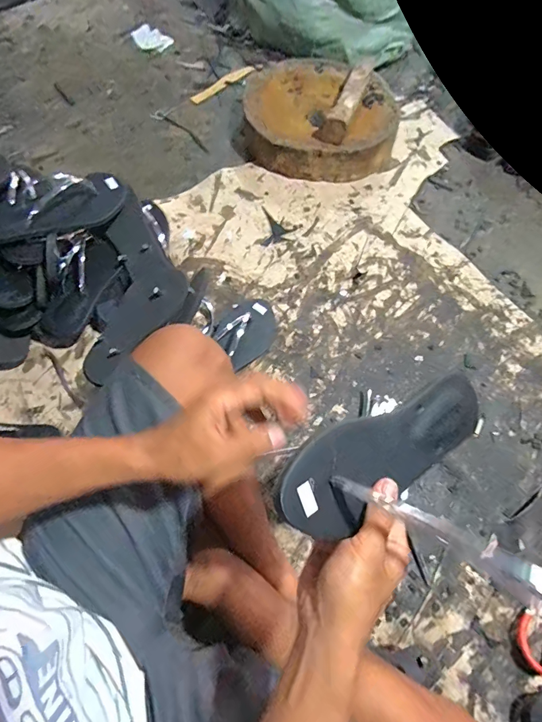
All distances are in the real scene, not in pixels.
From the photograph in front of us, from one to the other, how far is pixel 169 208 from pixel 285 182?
0.268 meters

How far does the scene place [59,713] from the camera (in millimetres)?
247

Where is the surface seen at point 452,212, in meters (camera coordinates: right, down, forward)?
(0.401, -0.328, 0.859)

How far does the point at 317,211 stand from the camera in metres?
0.858

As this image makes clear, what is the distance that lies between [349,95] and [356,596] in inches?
36.78

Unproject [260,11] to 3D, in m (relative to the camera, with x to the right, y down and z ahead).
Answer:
(-0.028, -0.978, 1.087)

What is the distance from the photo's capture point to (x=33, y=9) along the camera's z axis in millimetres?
1162

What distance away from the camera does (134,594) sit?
421mm

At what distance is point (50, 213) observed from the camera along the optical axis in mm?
621

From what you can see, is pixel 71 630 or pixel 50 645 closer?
pixel 50 645

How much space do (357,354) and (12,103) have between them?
117.3 cm

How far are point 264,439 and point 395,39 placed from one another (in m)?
1.286

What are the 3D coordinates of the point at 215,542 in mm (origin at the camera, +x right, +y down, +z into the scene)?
(-72, 235, 503)

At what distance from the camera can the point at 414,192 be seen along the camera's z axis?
2.891 ft

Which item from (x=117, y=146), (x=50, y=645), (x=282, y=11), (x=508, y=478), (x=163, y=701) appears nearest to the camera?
(x=50, y=645)

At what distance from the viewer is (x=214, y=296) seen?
2.502ft

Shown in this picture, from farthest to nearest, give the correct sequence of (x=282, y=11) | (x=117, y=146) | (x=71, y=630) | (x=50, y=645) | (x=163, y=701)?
(x=282, y=11) > (x=117, y=146) > (x=163, y=701) > (x=71, y=630) > (x=50, y=645)

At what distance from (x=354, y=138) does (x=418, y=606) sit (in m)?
0.886

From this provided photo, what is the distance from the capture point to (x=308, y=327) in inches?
28.98

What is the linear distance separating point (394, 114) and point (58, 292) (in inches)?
32.21

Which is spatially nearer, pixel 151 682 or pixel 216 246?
pixel 151 682

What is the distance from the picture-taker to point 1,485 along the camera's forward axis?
31.3 centimetres

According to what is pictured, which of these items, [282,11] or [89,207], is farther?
[282,11]
